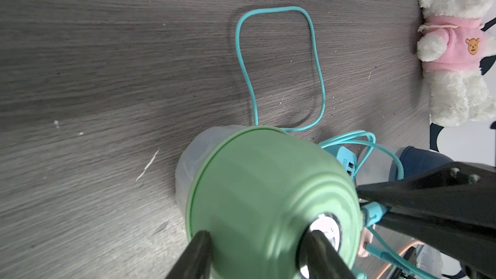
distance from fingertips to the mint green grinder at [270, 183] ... 2.8 cm
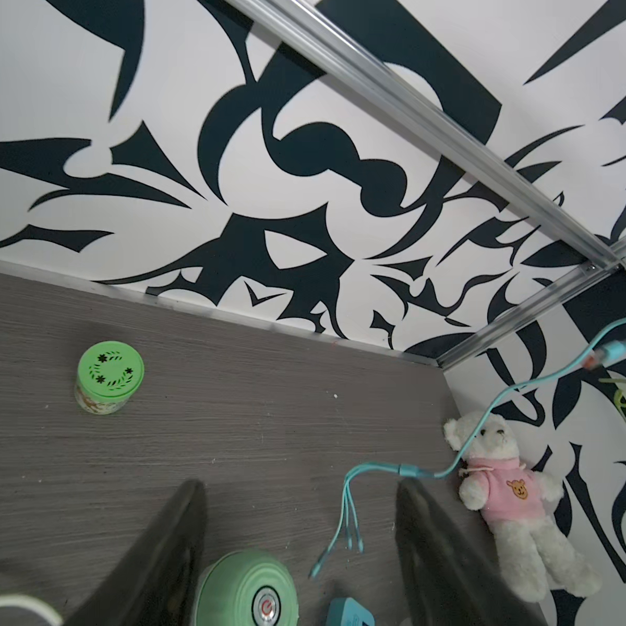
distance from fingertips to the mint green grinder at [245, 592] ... 27.9 cm
